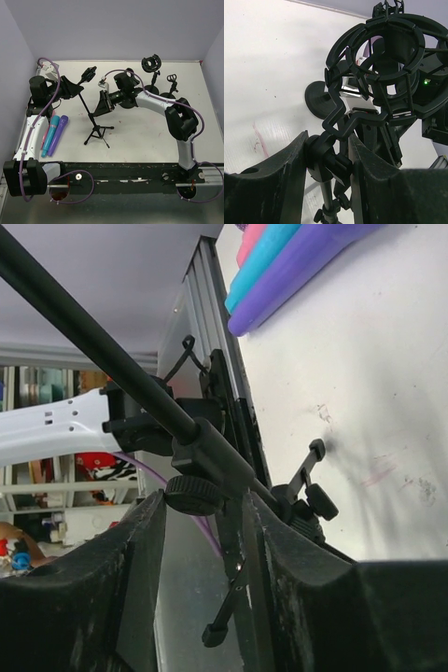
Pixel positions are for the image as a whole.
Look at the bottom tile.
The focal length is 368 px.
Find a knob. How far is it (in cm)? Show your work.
Location: (191, 495)
Edges: (165, 488), (221, 503)
Apparent size = √((221 − 165)² + (503 − 488)²) = 58 px
Actual size ≈ 2.2 cm
Distance = focal length × actual size / apparent size = 368 × 2.2 / 58 = 14.0 cm
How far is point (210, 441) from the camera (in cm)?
14.7
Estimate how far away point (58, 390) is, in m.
2.106
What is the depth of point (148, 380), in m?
0.126
